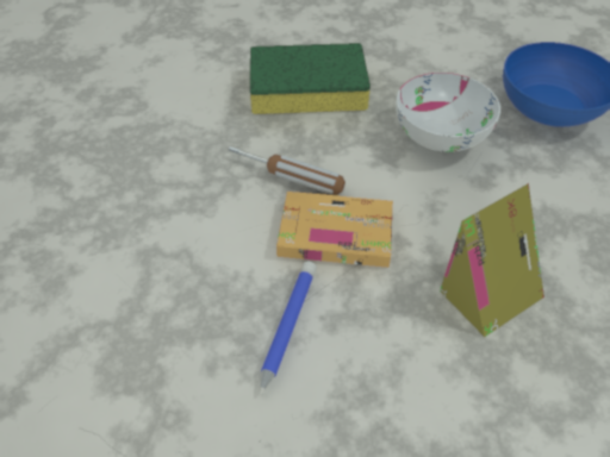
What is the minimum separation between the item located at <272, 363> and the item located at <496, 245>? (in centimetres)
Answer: about 8cm
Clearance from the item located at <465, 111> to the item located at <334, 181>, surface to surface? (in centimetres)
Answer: about 7cm
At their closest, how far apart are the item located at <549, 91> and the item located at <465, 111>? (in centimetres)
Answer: about 2cm
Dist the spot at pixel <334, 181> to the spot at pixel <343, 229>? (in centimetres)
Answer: about 4cm
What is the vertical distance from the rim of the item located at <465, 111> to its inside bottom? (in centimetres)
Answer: about 3cm
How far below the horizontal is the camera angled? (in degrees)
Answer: about 50 deg
